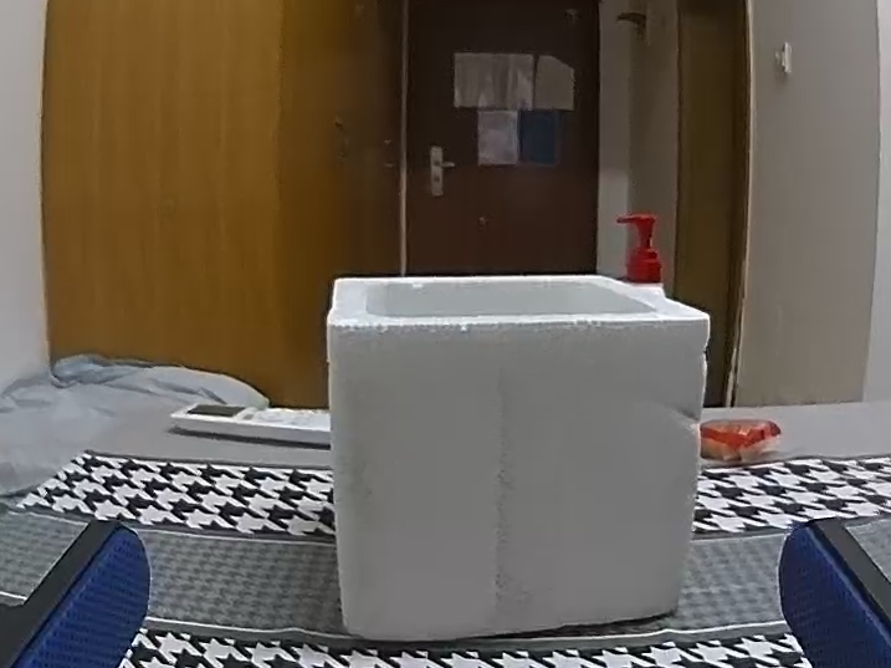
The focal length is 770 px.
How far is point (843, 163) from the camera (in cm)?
160.4
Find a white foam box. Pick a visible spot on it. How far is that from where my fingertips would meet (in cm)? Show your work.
Where the fingertips would meet: pixel (460, 501), depth ≈ 13.1 cm
White foam box: pixel (515, 426), depth ≈ 34.0 cm
Forward = object depth - fingertip depth = 34.0 - 13.1 = 20.9 cm
Right of the fingertips ≈ 2.4 cm
Down from the fingertips ≈ 2.1 cm
Total distance = √(forward² + right² + down²) = √(20.9² + 2.4² + 2.1²) = 21.1 cm
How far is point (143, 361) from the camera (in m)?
1.636
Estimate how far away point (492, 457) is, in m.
0.340
